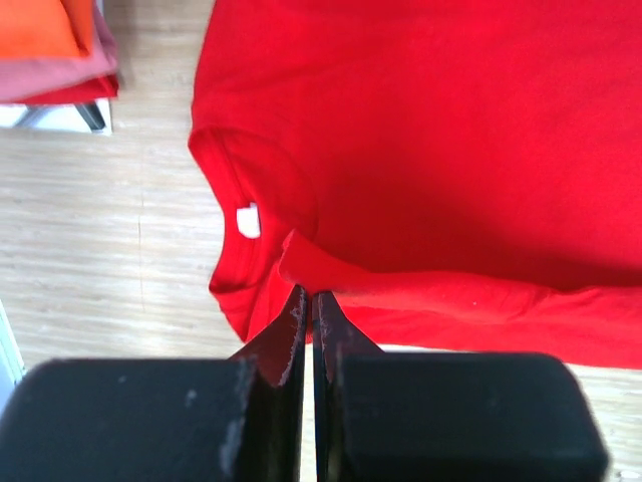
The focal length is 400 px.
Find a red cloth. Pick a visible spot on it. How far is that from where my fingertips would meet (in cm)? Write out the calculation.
Where the fingertips would meet: at (313, 291), depth ≈ 14.9 cm
Red cloth: at (101, 87), depth ≈ 28.9 cm
Forward = object depth − fingertip depth = 28.9 − 14.9 = 14.0 cm
Right of the fingertips ≈ -16.0 cm
Down from the fingertips ≈ -13.3 cm
Total distance = √(forward² + right² + down²) = √(14.0² + (-16.0)² + (-13.3)²) = 25.1 cm
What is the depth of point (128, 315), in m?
0.405
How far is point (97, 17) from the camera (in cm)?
25.6
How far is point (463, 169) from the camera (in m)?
0.295
